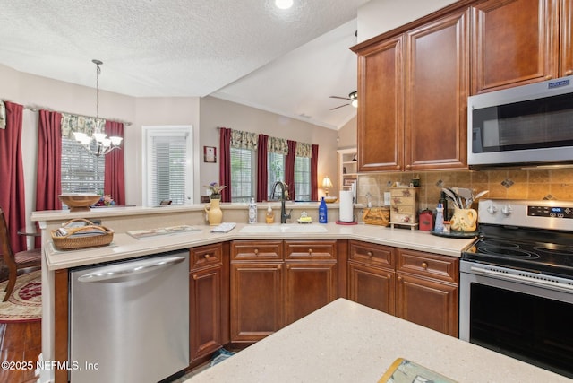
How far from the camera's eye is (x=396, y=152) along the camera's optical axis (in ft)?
6.75

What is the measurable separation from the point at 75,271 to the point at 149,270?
0.34 m

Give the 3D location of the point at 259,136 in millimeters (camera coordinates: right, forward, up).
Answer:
(-568, 5477, 1135)

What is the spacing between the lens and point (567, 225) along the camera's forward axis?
60.2 inches

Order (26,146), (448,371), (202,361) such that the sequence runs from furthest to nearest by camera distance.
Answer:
(26,146)
(202,361)
(448,371)

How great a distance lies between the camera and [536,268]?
3.94 ft

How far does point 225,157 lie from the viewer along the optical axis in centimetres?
486

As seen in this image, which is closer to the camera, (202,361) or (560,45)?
(560,45)

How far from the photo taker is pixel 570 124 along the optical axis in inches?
54.2

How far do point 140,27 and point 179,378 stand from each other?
3069mm

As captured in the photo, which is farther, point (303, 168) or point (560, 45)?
point (303, 168)

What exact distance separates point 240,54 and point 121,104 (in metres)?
2.57

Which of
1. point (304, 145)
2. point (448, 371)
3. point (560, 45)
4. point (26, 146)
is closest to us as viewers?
point (448, 371)

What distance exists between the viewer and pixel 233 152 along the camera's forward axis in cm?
514

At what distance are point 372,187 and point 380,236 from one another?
0.75 metres

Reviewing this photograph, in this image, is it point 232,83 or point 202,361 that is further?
point 232,83

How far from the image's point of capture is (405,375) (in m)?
0.49

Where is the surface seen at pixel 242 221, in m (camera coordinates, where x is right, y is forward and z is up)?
(-0.43, 2.57, -0.30)

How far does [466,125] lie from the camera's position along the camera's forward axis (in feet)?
5.71

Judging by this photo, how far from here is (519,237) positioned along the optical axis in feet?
5.39

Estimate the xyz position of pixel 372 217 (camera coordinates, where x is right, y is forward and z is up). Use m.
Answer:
(0.75, 2.30, -0.23)

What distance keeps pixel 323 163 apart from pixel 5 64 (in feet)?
19.7

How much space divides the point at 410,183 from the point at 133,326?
2.21 m
